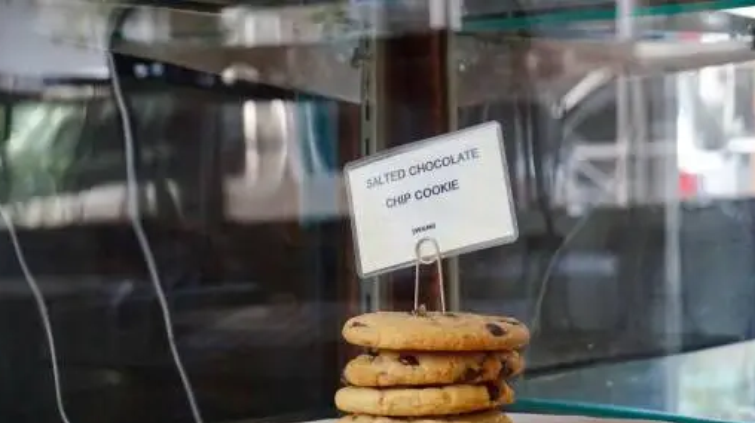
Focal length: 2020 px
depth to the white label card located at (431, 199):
103 cm.
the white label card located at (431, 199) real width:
8 cm.
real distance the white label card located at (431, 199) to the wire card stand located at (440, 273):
4 cm.
